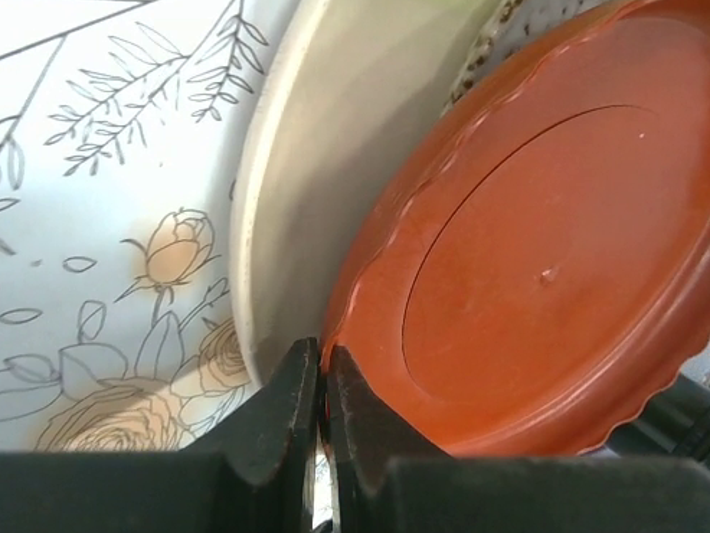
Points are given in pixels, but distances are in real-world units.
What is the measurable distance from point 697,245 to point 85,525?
234 mm

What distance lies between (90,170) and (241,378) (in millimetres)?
76

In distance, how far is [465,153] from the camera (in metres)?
0.14

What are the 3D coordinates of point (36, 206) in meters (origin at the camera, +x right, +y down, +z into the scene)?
(-0.060, -0.011, 0.103)

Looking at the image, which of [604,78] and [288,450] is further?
[604,78]

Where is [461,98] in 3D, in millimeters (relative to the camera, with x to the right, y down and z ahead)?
(24, -38, 132)

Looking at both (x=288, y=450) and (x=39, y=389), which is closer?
(x=288, y=450)

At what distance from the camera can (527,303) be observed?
18.7 cm

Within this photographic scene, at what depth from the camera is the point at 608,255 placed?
0.647ft

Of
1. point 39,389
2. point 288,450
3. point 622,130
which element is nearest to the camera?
point 288,450

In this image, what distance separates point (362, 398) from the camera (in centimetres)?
10.3

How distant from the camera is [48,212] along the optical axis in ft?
0.34

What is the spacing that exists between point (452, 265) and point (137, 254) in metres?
0.08

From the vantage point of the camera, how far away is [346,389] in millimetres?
107

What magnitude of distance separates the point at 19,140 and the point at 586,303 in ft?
0.60

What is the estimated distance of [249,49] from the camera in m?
0.12

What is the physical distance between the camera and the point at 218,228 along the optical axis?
132 mm

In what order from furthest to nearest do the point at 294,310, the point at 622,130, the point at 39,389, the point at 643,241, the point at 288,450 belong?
the point at 643,241 → the point at 622,130 → the point at 294,310 → the point at 39,389 → the point at 288,450

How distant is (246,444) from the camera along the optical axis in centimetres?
8.0

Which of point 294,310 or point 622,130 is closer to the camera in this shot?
point 294,310

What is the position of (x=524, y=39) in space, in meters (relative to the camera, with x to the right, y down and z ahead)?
(0.042, -0.056, 0.143)

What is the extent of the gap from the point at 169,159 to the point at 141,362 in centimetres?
5.1

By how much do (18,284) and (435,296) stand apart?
0.340ft
